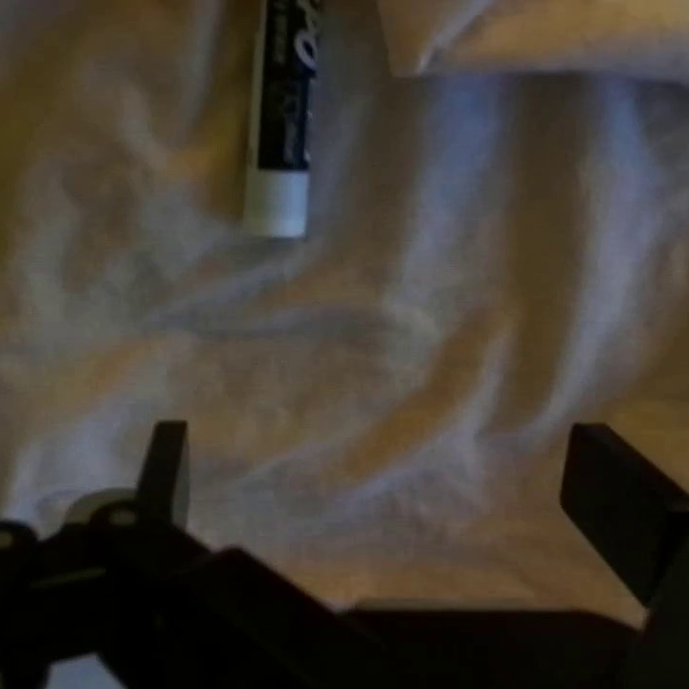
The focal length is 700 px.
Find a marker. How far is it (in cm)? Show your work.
Location: (282, 116)
Opposite edges: (251, 116), (308, 119)
Size in pixels = √((308 - 251)² + (119 - 116)²) = 57 px
Actual size ≈ 1.6 cm
Distance = focal length · actual size / size in pixels = 700 · 1.6 / 57 = 19.6 cm
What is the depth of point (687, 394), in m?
0.22
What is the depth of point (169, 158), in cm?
21.2
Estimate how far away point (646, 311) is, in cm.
21.5
